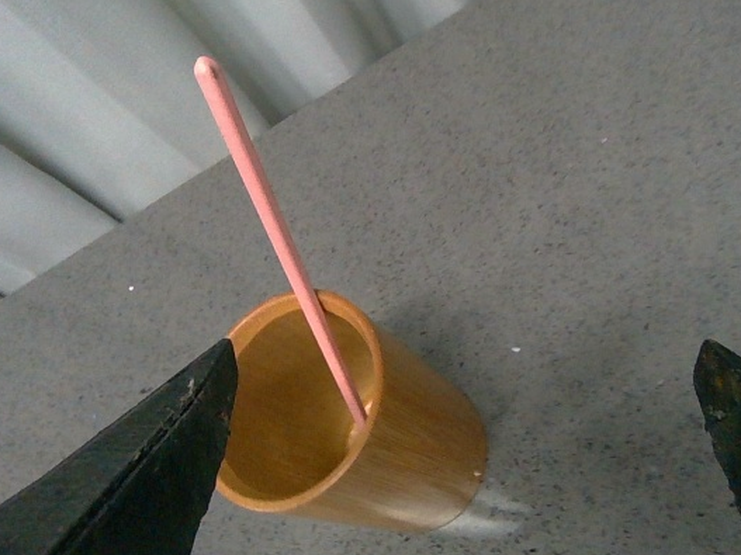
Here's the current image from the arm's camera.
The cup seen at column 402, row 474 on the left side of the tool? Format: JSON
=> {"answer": true}
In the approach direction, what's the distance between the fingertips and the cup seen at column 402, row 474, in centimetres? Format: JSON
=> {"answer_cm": 5.9}
